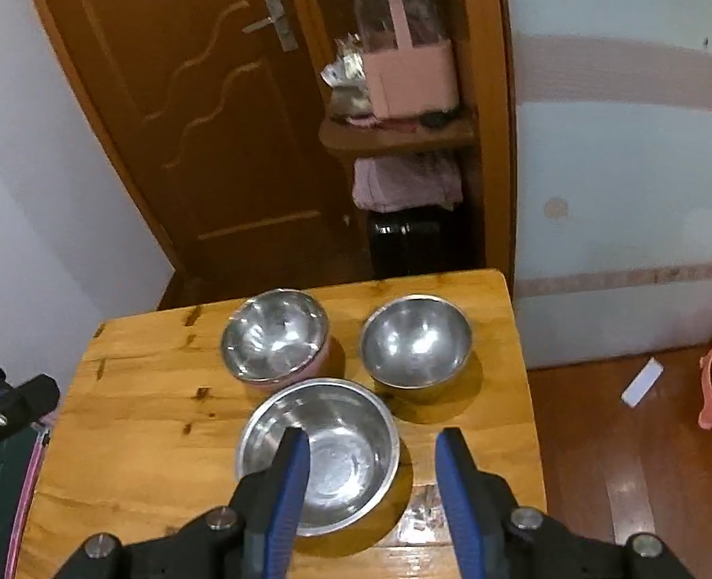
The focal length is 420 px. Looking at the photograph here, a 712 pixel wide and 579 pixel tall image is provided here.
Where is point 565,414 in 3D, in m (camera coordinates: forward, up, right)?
(1.010, -0.335, 0.580)

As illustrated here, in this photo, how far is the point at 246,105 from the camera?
4.139 ft

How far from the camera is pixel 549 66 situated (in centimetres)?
54.4

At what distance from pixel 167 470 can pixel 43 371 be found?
92.5 centimetres

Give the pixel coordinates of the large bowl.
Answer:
(319, 453)

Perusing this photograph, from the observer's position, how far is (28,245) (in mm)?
982

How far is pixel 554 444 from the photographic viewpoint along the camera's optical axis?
961 millimetres

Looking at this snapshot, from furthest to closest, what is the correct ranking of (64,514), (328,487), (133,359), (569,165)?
(569,165), (133,359), (64,514), (328,487)

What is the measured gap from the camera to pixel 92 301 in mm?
1249

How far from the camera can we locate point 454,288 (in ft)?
1.672

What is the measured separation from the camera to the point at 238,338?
0.457m

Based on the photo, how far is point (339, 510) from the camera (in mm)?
341

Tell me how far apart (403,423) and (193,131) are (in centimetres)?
132.0

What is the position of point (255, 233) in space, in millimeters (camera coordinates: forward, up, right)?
(1646, 229, -407)

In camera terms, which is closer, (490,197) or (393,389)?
(393,389)

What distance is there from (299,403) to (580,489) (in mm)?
864

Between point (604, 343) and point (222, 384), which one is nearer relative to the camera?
point (222, 384)

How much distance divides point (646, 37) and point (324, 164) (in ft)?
3.668
